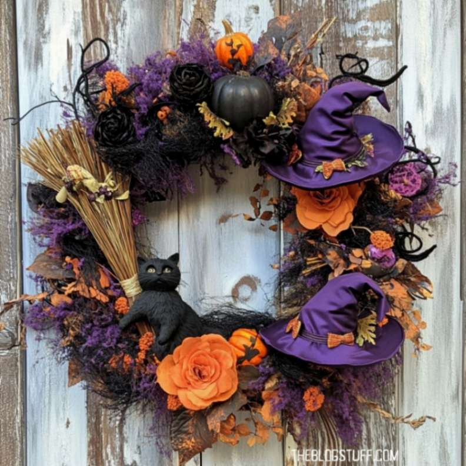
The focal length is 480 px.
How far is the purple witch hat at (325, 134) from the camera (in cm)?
98.8
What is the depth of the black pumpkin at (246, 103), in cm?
96.6
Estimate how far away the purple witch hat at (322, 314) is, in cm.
95.5
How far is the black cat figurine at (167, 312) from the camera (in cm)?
100.0
